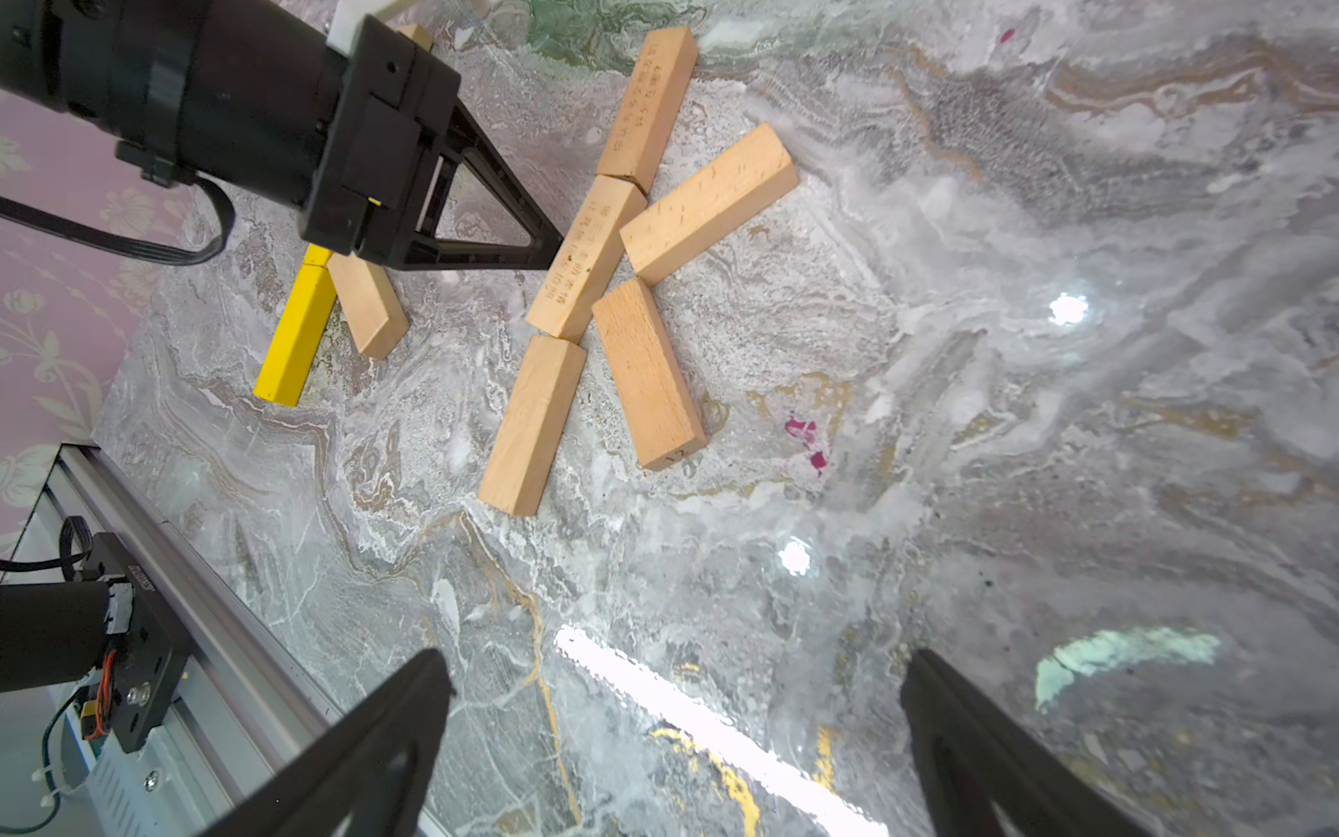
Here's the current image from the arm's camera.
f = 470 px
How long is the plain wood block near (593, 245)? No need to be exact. Around 3 inches long.
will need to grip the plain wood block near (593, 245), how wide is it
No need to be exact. It measures about 1 inch.
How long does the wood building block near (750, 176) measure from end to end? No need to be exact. Looks like 3 inches.
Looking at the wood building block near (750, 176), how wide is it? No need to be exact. I'd estimate 1 inch.
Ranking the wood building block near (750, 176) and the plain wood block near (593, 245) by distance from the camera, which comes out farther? The plain wood block sits farther back.
